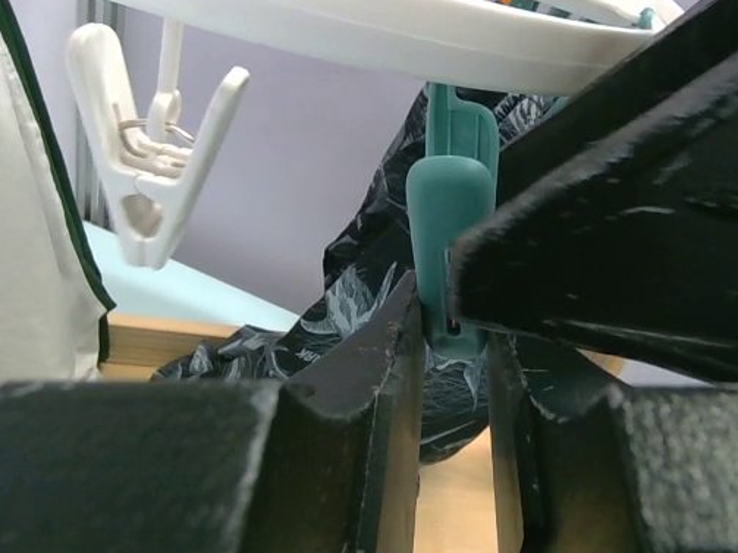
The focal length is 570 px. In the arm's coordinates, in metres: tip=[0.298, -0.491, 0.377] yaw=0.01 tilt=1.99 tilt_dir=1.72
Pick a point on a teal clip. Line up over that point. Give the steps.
Teal clip: pixel (454, 214)
Where the gripper would land: (449, 281)
Offset right in the image ≈ -0.007 m
Offset up in the image ≈ -0.021 m, ignoring height (the point only appears above the landing spot because of the viewpoint)
Image right, in the arm's axes = (cos(yaw), sin(yaw)) = (cos(0.01), sin(0.01)) = (1.000, 0.010)
Image up, in the arm's axes = (-sin(yaw), cos(yaw)) = (-0.010, 1.000)
Move = offset right × image right + offset up × image up = -0.007 × (1.000, 0.010) + (-0.021) × (-0.010, 1.000) = (-0.007, -0.021) m
New position = tip + move = (0.298, -0.491) + (-0.007, -0.021) = (0.291, -0.512) m
Distance to move = √((-0.007)² + (-0.021)²) = 0.022 m
Lined up before moving (within 0.02 m)? 0.022 ≥ 0.02, so no
